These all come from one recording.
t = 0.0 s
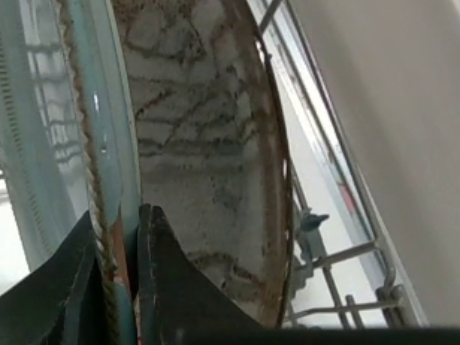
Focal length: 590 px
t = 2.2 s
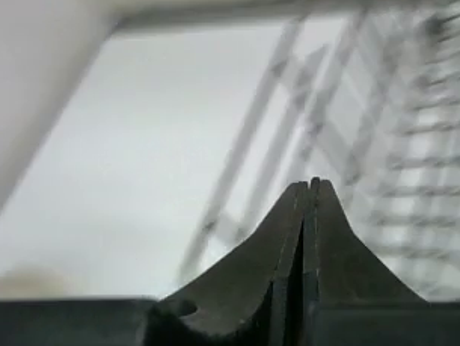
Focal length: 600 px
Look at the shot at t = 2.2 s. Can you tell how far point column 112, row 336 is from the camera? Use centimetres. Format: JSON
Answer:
{"answer_cm": 3.6}
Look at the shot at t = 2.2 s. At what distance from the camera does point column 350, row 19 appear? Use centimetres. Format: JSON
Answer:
{"answer_cm": 72.0}
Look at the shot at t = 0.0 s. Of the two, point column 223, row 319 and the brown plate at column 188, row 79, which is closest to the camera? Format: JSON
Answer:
{"answer": "point column 223, row 319"}
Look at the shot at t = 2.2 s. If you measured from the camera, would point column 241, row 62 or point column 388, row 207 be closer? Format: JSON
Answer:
{"answer": "point column 388, row 207"}
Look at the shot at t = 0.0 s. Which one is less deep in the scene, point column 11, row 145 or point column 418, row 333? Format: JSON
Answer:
{"answer": "point column 418, row 333"}
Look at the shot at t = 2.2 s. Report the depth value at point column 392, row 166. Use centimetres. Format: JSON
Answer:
{"answer_cm": 57.5}
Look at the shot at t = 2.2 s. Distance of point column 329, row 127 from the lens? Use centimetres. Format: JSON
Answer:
{"answer_cm": 64.5}
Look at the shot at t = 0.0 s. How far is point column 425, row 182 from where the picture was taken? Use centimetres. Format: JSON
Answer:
{"answer_cm": 45.6}
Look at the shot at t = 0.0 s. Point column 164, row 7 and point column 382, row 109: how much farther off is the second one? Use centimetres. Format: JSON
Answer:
{"answer_cm": 22.9}
